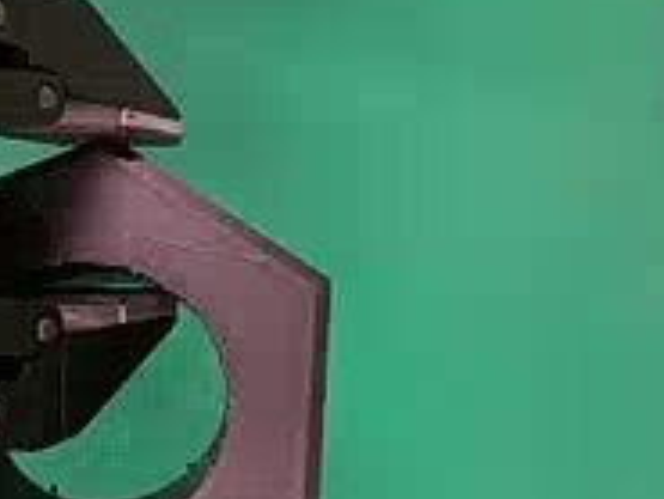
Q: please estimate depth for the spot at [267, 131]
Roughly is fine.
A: ~34cm
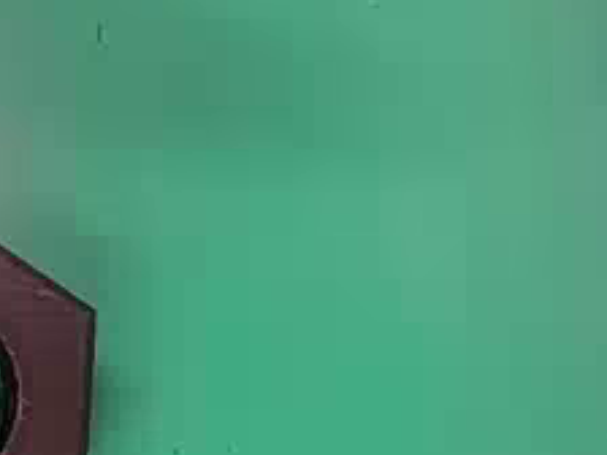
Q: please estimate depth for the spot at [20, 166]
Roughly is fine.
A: ~24cm
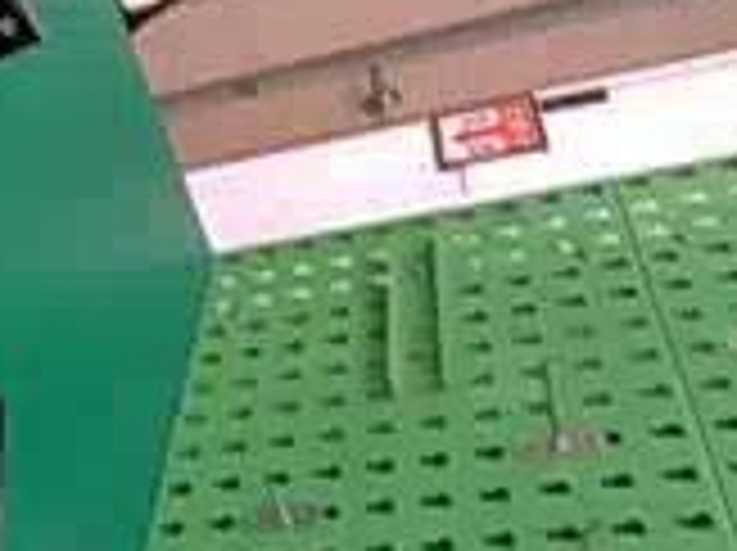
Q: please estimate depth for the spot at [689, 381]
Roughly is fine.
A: ~93cm
